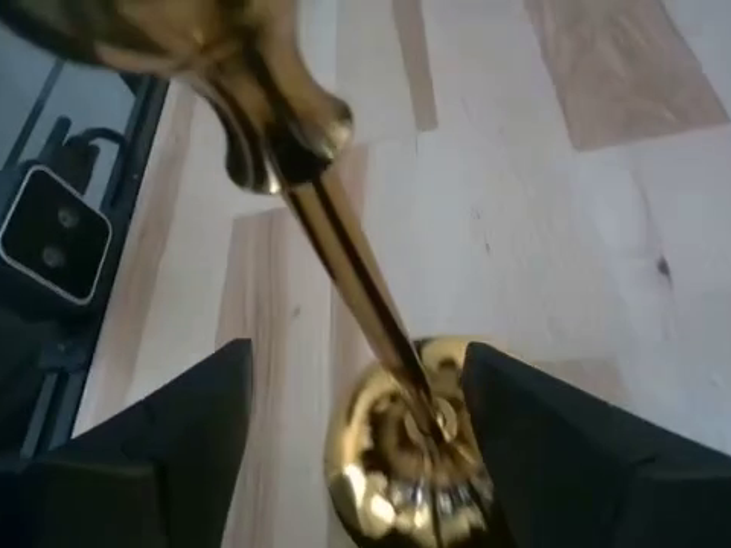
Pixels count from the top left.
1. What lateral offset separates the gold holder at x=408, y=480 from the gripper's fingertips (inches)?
right by 0.5 inches
